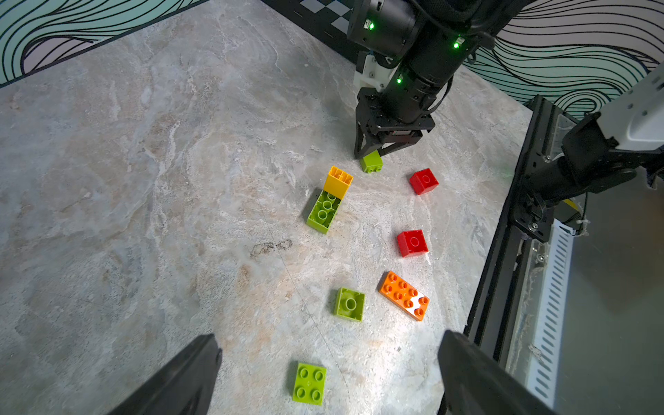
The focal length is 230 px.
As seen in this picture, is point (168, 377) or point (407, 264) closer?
point (168, 377)

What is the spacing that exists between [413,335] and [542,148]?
1.623ft

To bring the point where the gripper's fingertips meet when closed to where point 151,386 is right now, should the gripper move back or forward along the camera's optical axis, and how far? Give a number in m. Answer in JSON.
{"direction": "back", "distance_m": 0.028}

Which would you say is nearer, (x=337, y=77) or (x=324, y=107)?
(x=324, y=107)

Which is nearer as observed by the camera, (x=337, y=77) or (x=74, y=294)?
(x=74, y=294)

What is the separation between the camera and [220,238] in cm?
30.4

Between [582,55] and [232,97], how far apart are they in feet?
2.437

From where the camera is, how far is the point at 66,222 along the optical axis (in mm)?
278

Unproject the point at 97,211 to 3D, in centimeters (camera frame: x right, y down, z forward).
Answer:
(-28.6, 0.0, 28.9)

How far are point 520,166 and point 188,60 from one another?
664 millimetres

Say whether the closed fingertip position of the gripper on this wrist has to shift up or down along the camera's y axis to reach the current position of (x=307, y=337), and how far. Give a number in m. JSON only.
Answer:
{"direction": "down", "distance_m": 0.091}

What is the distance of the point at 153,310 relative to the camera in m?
0.260

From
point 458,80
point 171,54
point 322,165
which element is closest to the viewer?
point 322,165

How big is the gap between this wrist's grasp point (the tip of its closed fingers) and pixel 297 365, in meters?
0.208

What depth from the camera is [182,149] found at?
34.4 cm

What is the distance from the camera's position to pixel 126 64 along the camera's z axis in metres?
0.385

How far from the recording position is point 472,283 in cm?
34.9

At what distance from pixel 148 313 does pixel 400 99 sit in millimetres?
376

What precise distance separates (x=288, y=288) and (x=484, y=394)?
9.86 inches

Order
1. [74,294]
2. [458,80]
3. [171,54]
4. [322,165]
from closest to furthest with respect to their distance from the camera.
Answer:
[74,294] → [322,165] → [171,54] → [458,80]

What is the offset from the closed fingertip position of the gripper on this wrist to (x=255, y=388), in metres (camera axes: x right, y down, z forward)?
(-0.078, 0.128, 0.155)

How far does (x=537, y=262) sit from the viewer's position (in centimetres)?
38.3

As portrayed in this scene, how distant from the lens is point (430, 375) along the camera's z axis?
0.947 feet

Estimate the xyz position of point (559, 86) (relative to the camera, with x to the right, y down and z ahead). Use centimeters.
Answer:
(56.1, -28.2, 56.3)

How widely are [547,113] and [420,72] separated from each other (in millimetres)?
534

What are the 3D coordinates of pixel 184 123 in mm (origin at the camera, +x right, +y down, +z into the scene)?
(-223, -128, 362)

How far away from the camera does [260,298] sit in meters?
0.285
